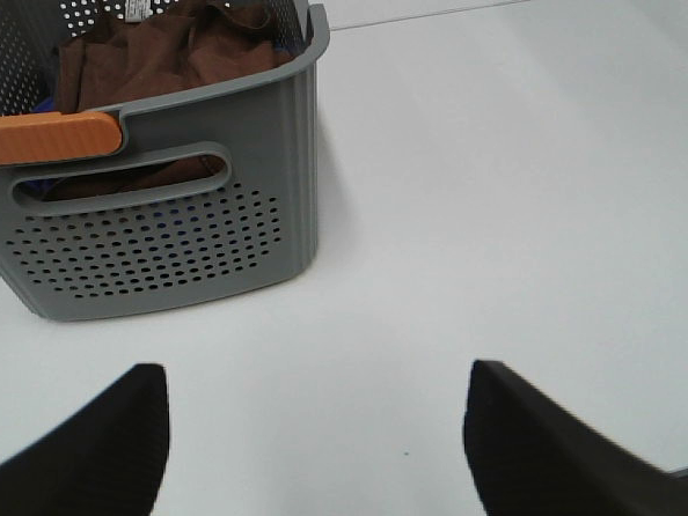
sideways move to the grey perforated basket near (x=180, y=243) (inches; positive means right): -3
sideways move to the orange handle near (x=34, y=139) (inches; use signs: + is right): -5
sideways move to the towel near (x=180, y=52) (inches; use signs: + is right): -4
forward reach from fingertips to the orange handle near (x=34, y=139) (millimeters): 187
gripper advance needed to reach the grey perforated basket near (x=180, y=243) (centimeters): 25
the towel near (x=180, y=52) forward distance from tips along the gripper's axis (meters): 0.43
